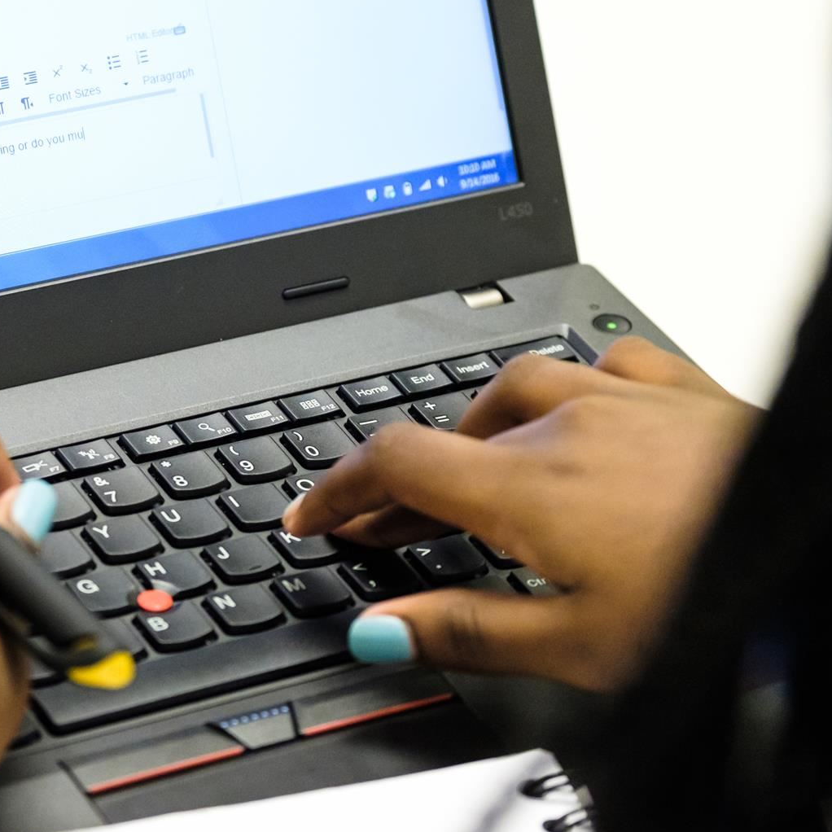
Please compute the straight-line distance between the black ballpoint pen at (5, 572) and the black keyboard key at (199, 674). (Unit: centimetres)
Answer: 7.9 centimetres
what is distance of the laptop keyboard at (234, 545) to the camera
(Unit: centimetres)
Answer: 62.4 centimetres
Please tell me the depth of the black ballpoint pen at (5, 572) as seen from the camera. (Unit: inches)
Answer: 20.8 inches
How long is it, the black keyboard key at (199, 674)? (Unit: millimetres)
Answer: 84 millimetres
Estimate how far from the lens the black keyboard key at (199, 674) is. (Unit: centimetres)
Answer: 58.1 centimetres
